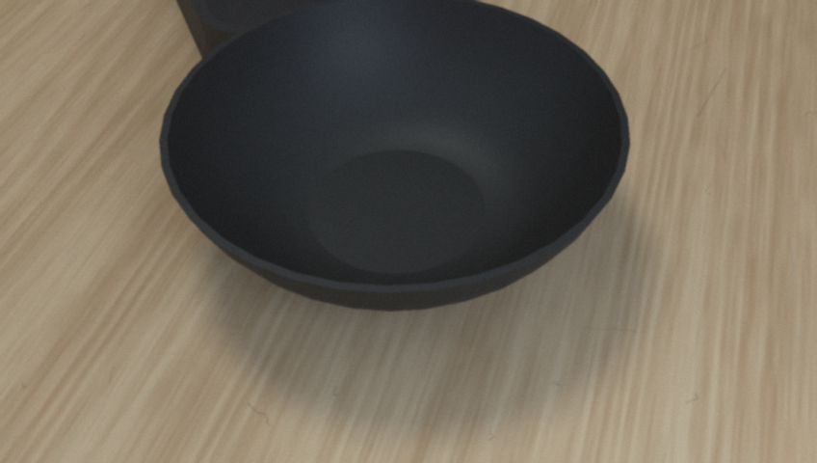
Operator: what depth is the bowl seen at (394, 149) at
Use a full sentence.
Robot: Relative to the camera, the bowl seen at (394, 149) sits at a depth of 41.3 centimeters.
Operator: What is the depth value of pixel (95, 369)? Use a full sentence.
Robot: From where the picture was taken, pixel (95, 369) is about 33.6 centimeters away.
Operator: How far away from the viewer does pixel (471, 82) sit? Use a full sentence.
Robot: From where the picture was taken, pixel (471, 82) is about 41.5 centimeters away.
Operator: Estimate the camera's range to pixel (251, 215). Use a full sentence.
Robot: The camera depth at pixel (251, 215) is 37.1 centimeters.
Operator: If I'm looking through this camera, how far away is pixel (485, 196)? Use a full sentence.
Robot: Pixel (485, 196) lies at roughly 39.2 centimeters from the camera.
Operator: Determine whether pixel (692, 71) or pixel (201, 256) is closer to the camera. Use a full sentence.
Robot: The nearer to the camera, of pixel (692, 71) and pixel (201, 256), is pixel (201, 256).
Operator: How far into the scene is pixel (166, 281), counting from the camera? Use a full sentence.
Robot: From where the picture was taken, pixel (166, 281) is about 36.6 centimeters away.
